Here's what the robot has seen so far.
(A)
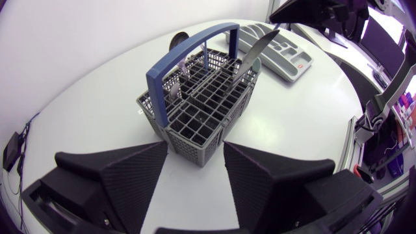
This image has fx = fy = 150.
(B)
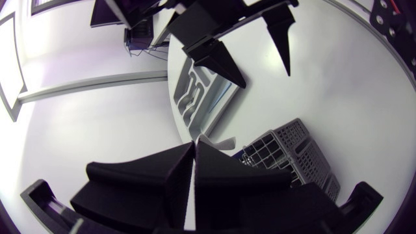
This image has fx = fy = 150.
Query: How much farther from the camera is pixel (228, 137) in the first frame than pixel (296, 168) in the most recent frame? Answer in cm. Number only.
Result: 15.4
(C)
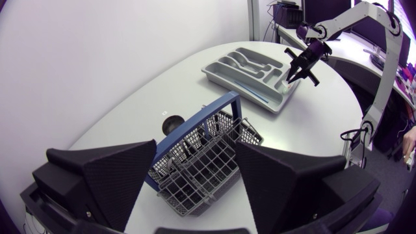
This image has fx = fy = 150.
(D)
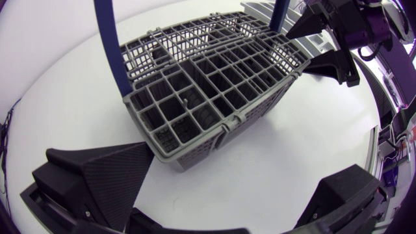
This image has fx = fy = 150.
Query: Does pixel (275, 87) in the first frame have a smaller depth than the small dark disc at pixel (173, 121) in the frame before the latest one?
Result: no
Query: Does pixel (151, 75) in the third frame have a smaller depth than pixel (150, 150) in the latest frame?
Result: no
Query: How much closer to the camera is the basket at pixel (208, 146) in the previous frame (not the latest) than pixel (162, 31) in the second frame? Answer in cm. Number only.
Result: 66.6
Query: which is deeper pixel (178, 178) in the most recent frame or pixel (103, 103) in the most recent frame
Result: pixel (103, 103) in the most recent frame
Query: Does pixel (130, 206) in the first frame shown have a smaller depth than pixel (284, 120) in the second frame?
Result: yes
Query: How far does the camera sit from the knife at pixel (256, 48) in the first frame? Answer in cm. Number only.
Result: 17.6
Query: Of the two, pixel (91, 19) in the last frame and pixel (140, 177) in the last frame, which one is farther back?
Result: pixel (91, 19) in the last frame
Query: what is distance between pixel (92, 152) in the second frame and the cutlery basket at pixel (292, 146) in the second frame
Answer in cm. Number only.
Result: 92.2
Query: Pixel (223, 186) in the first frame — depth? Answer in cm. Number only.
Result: 26.2
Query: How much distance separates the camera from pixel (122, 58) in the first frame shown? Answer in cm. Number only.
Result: 55.0
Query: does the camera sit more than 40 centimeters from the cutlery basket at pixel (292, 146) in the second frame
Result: no
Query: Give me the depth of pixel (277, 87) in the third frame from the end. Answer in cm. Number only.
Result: 31.4
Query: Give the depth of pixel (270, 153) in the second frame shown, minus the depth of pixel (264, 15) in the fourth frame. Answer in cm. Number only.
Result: -14.7
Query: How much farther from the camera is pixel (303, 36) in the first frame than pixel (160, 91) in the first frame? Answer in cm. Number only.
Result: 75.4
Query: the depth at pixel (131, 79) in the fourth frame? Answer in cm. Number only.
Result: 12.1
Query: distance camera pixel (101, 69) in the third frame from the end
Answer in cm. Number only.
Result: 117.2
